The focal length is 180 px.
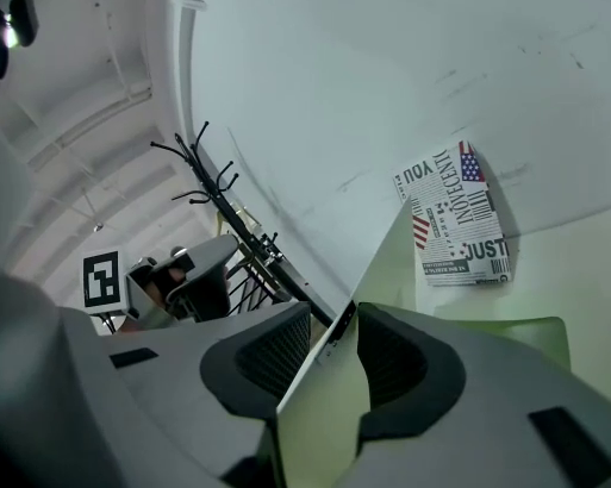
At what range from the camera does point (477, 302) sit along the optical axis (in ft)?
0.763

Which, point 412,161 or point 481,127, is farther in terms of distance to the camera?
point 412,161

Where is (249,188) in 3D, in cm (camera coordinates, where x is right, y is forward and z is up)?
(-35.0, 106.5, 33.2)

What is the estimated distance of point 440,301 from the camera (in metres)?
0.303

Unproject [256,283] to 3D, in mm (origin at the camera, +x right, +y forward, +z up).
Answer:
(-762, 2824, -626)

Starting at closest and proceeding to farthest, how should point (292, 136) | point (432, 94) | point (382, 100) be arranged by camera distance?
point (432, 94) < point (382, 100) < point (292, 136)

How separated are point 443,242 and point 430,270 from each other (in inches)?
2.91

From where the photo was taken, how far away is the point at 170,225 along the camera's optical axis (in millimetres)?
4097

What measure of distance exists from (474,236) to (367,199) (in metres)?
0.297

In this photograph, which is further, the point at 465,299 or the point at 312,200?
the point at 312,200

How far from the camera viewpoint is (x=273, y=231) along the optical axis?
122.8cm

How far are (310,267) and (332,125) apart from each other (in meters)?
0.906

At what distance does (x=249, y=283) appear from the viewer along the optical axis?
9.615 feet

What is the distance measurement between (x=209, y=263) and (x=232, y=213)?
0.647 m

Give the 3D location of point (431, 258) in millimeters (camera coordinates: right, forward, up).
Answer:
(257, 319, -38)

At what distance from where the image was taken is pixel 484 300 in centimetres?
22.2

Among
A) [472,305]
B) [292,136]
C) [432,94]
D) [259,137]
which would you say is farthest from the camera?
[259,137]

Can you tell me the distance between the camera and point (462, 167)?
0.700 ft

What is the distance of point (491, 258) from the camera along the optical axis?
213 millimetres

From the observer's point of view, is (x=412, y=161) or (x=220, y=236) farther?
(x=412, y=161)

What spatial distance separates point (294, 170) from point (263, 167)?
0.729ft

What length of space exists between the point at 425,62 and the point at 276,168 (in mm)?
624

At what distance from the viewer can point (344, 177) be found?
48.5 centimetres
